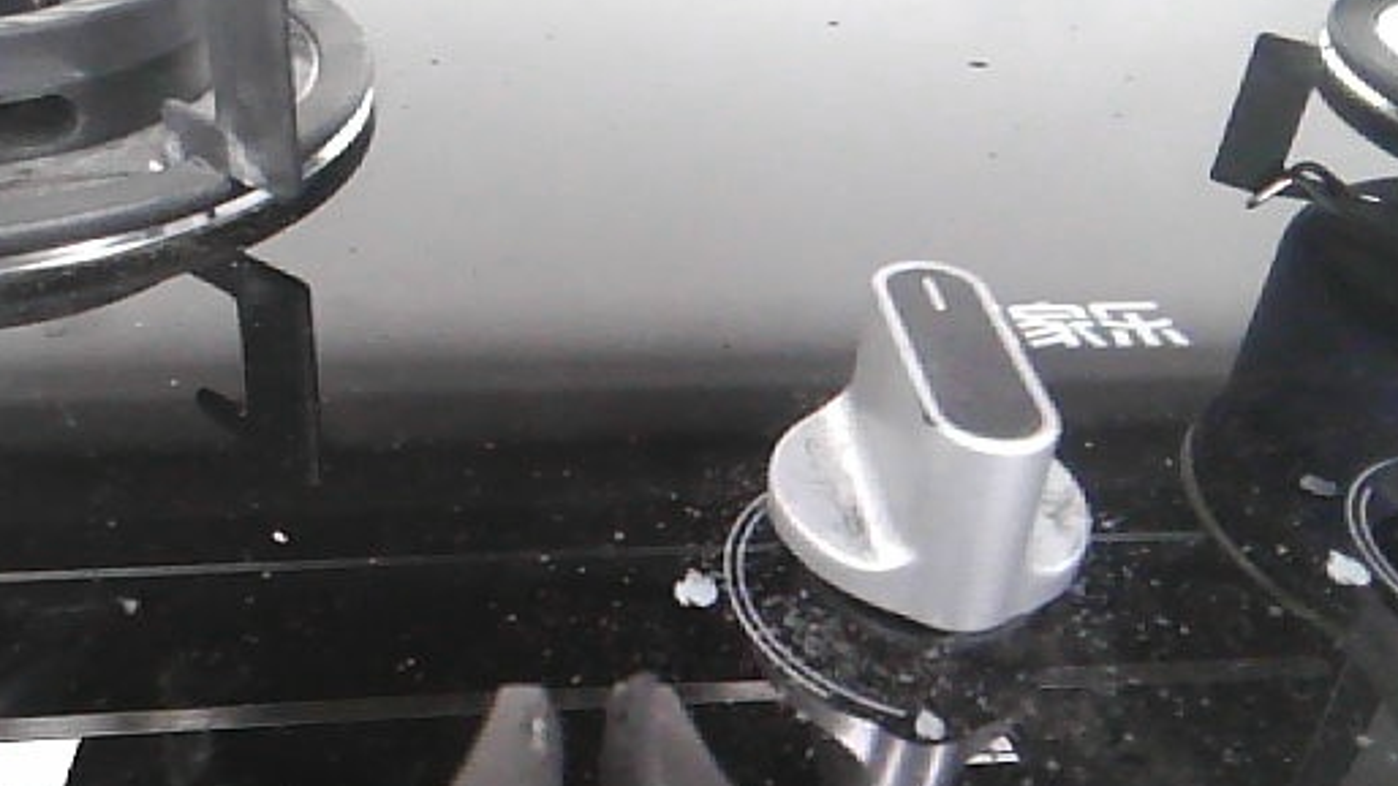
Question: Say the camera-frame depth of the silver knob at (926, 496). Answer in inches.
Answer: 6

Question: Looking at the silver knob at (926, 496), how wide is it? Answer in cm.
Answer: 4

